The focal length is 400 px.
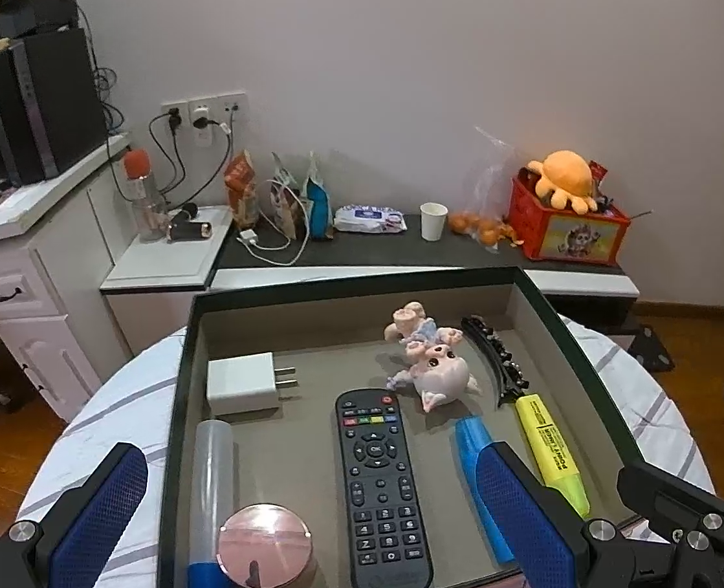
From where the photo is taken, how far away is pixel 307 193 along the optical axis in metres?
0.973

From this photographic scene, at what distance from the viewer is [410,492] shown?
213 millimetres

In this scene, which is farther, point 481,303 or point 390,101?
point 390,101

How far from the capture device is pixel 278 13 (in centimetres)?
82.2

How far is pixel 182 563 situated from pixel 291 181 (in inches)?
37.31

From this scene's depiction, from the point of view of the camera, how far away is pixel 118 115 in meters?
0.936

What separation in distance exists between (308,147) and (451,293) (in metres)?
0.859

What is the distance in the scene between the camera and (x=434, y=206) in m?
1.065

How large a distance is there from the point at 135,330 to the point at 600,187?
4.882 feet

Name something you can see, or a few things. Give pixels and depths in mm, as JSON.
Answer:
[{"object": "red toy box", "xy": [564, 229], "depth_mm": 978}, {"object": "white charger", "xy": [244, 384], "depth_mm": 264}, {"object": "black hair clip", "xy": [496, 355], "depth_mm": 310}, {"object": "yellow highlighter", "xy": [554, 455], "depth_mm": 233}, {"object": "shallow box", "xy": [182, 397], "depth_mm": 225}, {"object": "pink round jar", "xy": [266, 552], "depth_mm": 151}]

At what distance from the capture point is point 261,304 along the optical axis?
1.003 feet

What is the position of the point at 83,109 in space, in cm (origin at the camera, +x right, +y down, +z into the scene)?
(-69.1, -50.4, 76.3)

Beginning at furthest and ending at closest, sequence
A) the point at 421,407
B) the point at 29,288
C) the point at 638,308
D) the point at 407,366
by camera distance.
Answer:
the point at 638,308 > the point at 29,288 > the point at 407,366 > the point at 421,407

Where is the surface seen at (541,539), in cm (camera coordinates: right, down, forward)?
(4.2, 5.3, 7.0)

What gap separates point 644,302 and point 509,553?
5.605 ft

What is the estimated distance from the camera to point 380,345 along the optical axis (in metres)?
0.330

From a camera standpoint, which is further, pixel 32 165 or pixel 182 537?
pixel 32 165

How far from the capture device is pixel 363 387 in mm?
296
